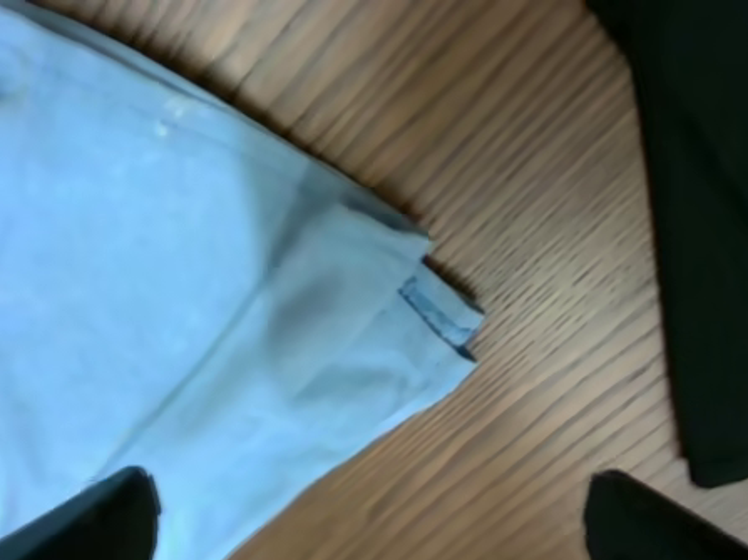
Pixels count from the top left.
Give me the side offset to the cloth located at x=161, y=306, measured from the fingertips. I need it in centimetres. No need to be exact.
7 centimetres to the left

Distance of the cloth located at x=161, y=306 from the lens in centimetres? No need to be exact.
~19 centimetres

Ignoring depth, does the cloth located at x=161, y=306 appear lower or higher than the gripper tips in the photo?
higher

